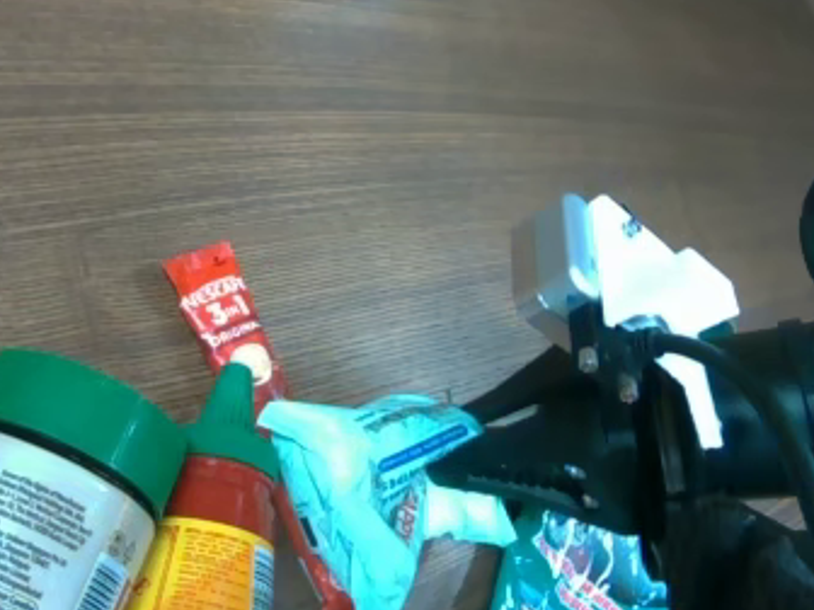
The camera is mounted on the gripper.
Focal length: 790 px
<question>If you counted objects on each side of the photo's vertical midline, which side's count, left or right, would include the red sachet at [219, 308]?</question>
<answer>left</answer>
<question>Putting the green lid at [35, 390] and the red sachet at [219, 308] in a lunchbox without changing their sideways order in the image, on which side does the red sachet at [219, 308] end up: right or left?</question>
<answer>right</answer>
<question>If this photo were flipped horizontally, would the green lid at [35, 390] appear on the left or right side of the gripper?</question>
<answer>right</answer>
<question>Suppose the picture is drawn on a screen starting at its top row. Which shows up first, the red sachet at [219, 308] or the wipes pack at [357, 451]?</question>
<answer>the red sachet</answer>
